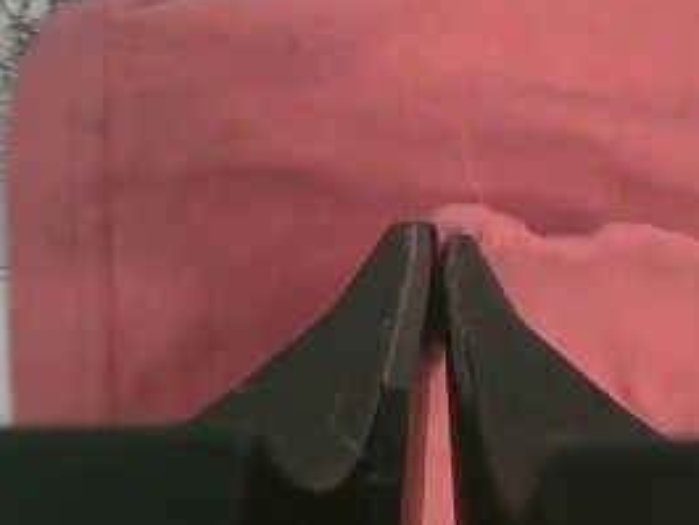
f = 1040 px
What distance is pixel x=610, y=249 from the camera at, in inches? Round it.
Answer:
Looks like 8 in.
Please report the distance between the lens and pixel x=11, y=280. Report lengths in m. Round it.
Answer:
Maybe 0.21 m.
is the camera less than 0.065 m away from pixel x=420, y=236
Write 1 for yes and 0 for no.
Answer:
0
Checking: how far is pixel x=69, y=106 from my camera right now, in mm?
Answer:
Approximately 194 mm.
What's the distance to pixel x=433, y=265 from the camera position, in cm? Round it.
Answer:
13 cm or so.
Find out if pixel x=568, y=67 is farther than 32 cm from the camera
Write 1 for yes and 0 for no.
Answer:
0
